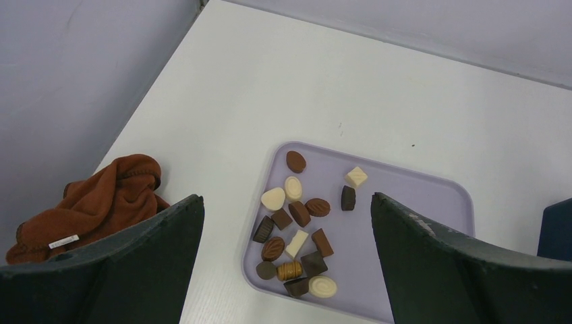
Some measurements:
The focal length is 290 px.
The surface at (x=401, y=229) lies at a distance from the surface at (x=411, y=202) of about 35.6 centimeters.
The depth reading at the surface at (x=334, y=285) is 36.1 centimeters.
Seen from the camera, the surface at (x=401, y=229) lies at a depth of 10.8 centimeters.
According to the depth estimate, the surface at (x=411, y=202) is 43.4 centimeters from the camera.
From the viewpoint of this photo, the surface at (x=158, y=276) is 9.7 centimeters away.
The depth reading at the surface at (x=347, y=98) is 51.9 centimeters.
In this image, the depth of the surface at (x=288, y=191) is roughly 41.2 centimeters.
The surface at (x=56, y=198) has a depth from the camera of 40.3 centimeters.
